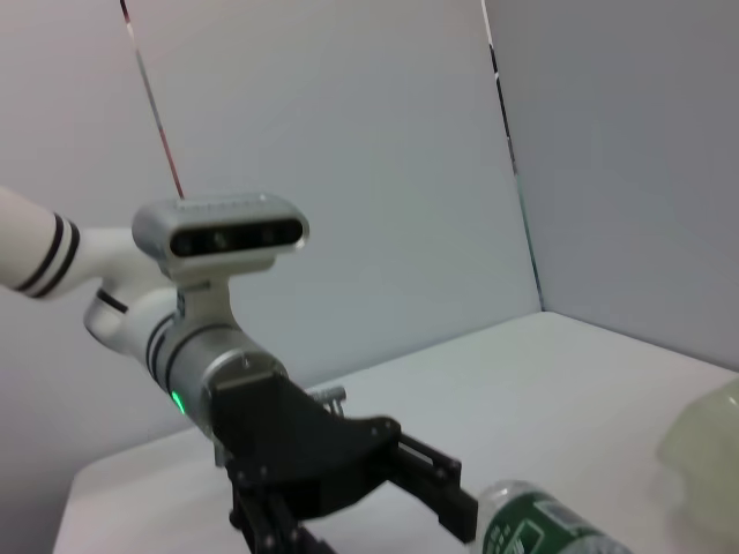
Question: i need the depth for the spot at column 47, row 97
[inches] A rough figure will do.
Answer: 29 in

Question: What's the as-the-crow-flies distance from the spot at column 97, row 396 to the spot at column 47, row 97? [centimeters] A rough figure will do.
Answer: 33 cm

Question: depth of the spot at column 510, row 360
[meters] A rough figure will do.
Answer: 0.78 m

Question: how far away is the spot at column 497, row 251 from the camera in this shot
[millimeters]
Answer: 896 mm

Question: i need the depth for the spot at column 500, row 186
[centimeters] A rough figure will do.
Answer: 88 cm

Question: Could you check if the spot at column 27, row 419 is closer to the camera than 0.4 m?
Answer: nope

